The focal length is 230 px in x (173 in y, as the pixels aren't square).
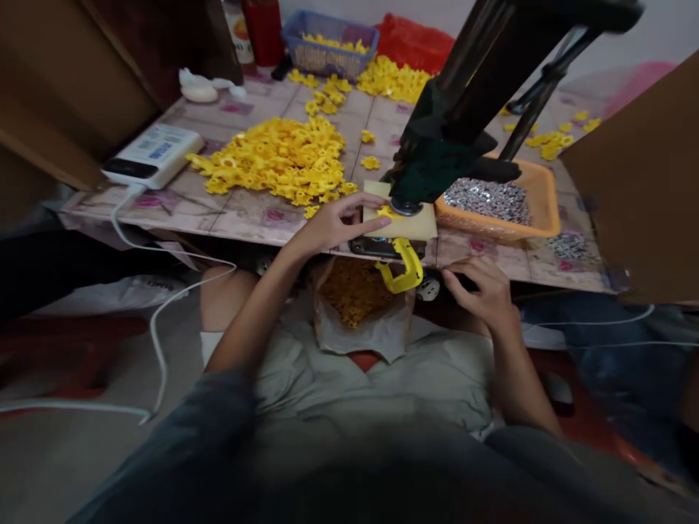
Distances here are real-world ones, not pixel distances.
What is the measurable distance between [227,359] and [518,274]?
1.538 ft

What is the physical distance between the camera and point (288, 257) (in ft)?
0.957

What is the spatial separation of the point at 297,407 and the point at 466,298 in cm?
33.6

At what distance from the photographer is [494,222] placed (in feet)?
1.137

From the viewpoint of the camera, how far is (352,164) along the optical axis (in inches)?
16.92

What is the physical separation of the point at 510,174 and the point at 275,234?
0.310 meters

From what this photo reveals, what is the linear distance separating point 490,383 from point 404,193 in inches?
16.97

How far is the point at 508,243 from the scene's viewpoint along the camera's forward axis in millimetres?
393

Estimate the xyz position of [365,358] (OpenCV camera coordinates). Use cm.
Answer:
(3.8, 29.9, 53.4)

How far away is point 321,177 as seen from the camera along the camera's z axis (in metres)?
0.361

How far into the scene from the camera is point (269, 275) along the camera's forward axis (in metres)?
0.296

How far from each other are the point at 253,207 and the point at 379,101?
0.480 metres

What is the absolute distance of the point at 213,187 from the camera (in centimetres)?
35.2

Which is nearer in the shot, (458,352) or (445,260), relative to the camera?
(445,260)

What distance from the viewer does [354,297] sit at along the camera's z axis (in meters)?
0.805

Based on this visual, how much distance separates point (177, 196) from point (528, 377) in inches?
24.03

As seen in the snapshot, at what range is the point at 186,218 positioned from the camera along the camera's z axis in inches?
13.41

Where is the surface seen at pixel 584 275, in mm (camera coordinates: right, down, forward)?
(421, 32, 385)

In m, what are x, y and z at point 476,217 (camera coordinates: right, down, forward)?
(0.199, -0.093, 0.342)
